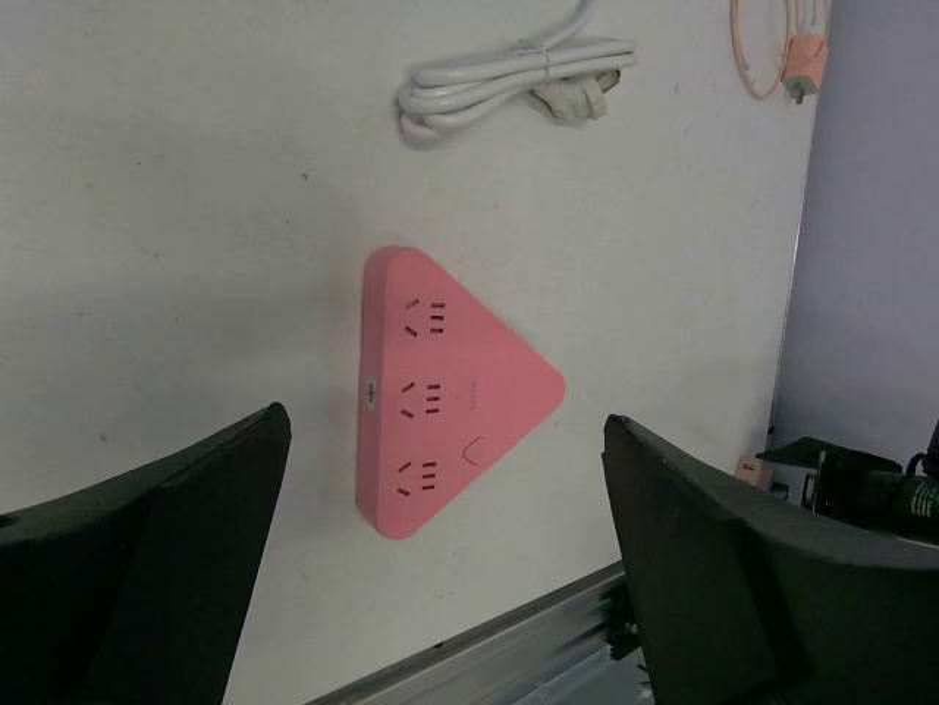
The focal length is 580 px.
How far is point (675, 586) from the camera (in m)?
0.096
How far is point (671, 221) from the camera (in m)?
0.479
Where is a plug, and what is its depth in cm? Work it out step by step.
Pixel: (807, 59)
Endpoints: (786, 64), (824, 72)
Size in pixels = √((824 - 786)² + (72 - 64)²) = 39 px
Real size ≈ 3.9 cm
Depth = focal length × real size / size in pixels = 580 × 3.9 / 39 = 58.0 cm
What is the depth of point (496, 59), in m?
0.296
